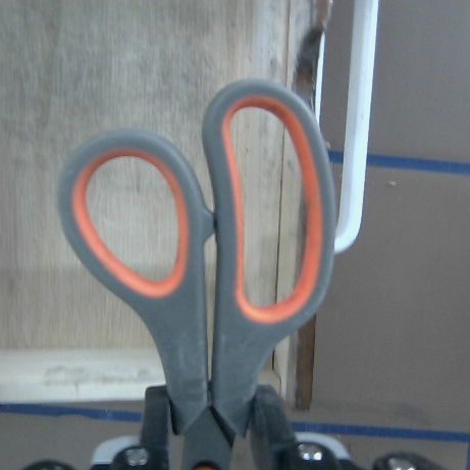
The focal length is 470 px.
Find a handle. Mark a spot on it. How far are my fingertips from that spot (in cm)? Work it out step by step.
Where the fingertips would meet: pixel (209, 416), depth ~ 16.0 cm
Handle: pixel (248, 328), depth ~ 13.9 cm
Ahead = object depth - fingertip depth = 13.9 - 16.0 = -2.1 cm
Right of the fingertips ~ 1.0 cm
Down from the fingertips ~ -3.4 cm
Straight-line distance = sqrt(ahead**2 + right**2 + down**2) = sqrt((-2.1)**2 + 1.0**2 + (-3.4)**2) = 4.1 cm
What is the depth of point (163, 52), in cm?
26.7
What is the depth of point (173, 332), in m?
0.141
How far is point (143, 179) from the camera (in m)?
0.277
